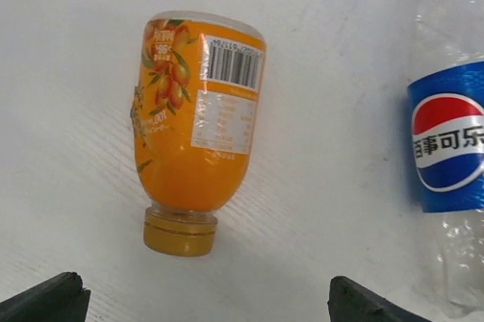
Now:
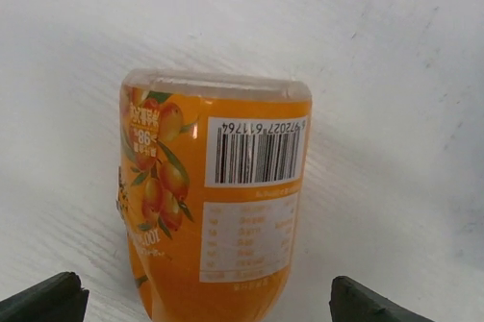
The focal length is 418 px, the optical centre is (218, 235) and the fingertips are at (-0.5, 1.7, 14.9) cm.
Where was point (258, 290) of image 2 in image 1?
[228, 163]
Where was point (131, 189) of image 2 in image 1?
[146, 89]
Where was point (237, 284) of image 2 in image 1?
[214, 152]
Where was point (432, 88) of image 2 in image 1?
[344, 69]
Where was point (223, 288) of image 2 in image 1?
[205, 153]
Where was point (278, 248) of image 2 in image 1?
[241, 135]
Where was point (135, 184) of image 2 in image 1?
[150, 84]
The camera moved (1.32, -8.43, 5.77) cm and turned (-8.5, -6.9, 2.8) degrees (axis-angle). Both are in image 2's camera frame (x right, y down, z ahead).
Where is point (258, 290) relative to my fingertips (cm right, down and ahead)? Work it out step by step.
Same point in image 1: (228, 163)
Lens distortion: small
Corrected for the turn = (228, 163) rotated by (8.5, 6.9, -2.8) degrees = (275, 94)
Parallax in y = 94 - 290 = -196 px
Pixels from centre = 94 - 235 = -141 px
Depth = (focal length * move down - pixels from centre * move ahead) / parallax = (418 * (-8.43) - (-141) * 5.77) / (-196) = (-3523.74 - (-813.57)) / (-196) = -2710.17 / (-196) = 13.8 cm
Right of the camera = (x - centre x) * depth / focal length = (258 - 218) * 13.8 / 418 = 1.3 cm
Down from the camera = (y - centre y) * depth / focal length = (290 - 235) * 13.8 / 418 = 1.8 cm
Offset = (right, down, depth) - fingertips = (1.3, 1.8, 13.8) - (-0.5, 1.7, 14.9) = (1.8, 0.1, -1.1) cm
Would closing now pinch that exact spot? yes
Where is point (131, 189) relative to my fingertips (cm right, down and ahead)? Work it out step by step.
Same point in image 1: (146, 89)
Lens distortion: small
Corrected for the turn = (146, 89) rotated by (8.5, 6.9, -2.8) degrees = (185, 21)
Parallax in y = 21 - 189 = -168 px
Pixels from centre = 21 - 235 = -214 px
Depth = (focal length * move down - pixels from centre * move ahead) / parallax = (418 * (-8.43) - (-214) * 5.77) / (-168) = (-3523.74 - (-1234.78)) / (-168) = -2288.96 / (-168) = 13.6 cm
Right of the camera = (x - centre x) * depth / focal length = (131 - 218) * 13.6 / 418 = -2.8 cm
Down from the camera = (y - centre y) * depth / focal length = (189 - 235) * 13.6 / 418 = -1.5 cm
Offset = (right, down, depth) - fingertips = (-2.8, -1.5, 13.6) - (-0.5, 1.7, 14.9) = (-2.3, -3.2, -1.3) cm
Would closing now pinch that exact spot? no
